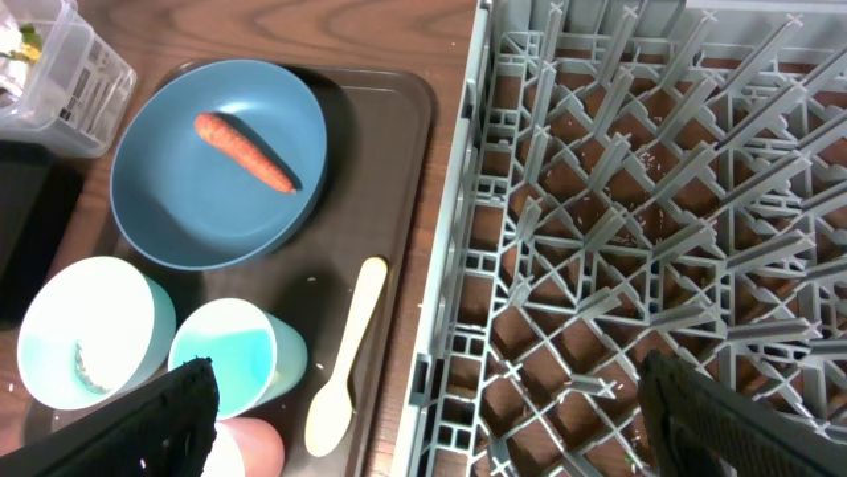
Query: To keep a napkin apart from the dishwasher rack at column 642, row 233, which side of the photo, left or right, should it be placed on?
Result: left
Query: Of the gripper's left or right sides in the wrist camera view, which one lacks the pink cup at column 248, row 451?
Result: right
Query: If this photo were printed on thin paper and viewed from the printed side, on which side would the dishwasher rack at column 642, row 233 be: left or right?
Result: right
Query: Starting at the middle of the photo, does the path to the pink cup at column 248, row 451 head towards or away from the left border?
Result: towards
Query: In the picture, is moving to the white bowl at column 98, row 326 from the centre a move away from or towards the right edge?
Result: away from
